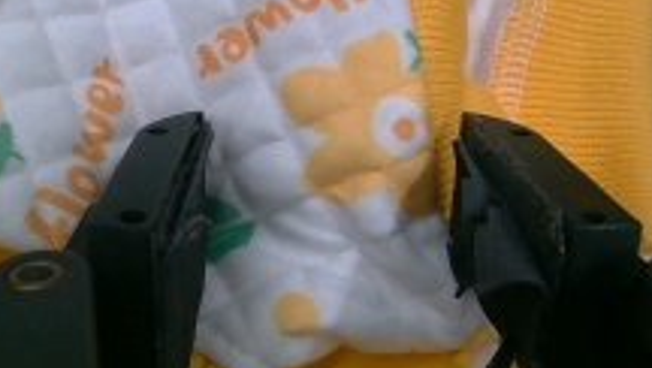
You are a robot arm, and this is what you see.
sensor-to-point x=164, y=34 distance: 3.9 inches
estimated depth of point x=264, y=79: 3.8 inches
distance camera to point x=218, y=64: 3.9 inches
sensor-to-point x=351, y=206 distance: 3.7 inches
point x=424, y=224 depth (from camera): 3.9 inches
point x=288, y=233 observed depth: 3.8 inches
